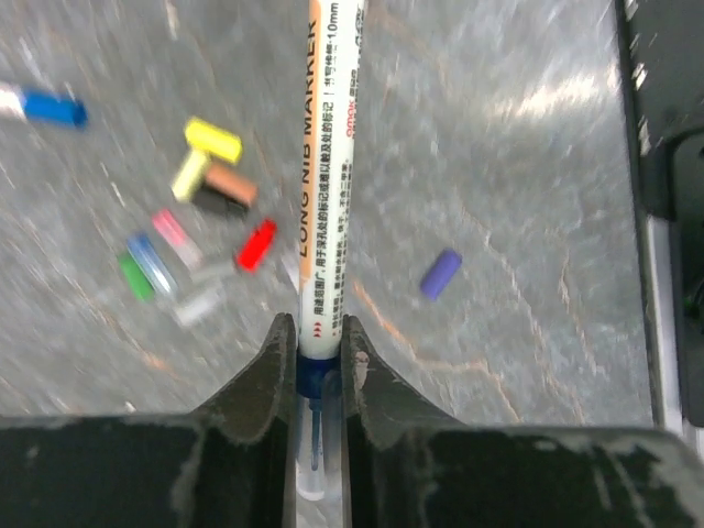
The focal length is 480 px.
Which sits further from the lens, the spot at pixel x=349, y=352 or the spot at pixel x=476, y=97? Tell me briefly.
Probably the spot at pixel x=476, y=97.
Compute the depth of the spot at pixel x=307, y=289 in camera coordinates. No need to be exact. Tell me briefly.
About 11 cm from the camera.
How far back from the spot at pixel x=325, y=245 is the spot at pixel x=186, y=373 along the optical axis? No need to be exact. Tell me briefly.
25 cm, approximately.
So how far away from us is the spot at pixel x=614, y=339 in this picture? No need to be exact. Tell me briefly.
Roughly 31 cm.
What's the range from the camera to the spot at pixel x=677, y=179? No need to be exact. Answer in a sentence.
It's 26 cm away.
